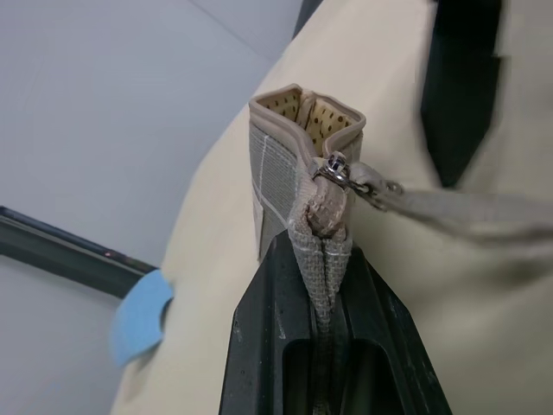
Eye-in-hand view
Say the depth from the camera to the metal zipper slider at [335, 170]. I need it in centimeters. 8.0 cm.
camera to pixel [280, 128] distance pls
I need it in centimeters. 12.3 cm.
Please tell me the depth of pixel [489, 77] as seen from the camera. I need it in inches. 4.5 in.
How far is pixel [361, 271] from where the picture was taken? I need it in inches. 2.7 in.
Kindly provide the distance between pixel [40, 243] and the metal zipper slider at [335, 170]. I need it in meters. 0.834 m.
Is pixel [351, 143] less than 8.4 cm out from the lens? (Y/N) N.
